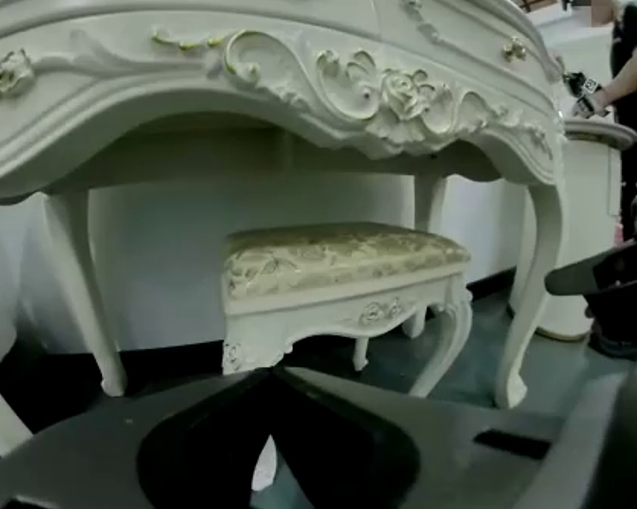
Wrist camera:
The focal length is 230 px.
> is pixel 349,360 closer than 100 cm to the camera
Yep.
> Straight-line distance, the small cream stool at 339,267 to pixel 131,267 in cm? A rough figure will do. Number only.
50
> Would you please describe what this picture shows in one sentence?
A low view from a gripper shows an ornate white table with carved floral details and curved legs, with a matching padded stool tucked beneath it and part of a person visible at the right edge.
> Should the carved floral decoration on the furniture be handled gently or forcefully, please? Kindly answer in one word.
Gently
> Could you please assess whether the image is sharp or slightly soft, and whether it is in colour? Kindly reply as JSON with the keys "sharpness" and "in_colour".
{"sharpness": "slightly soft", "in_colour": true}
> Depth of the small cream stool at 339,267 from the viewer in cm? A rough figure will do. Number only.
24
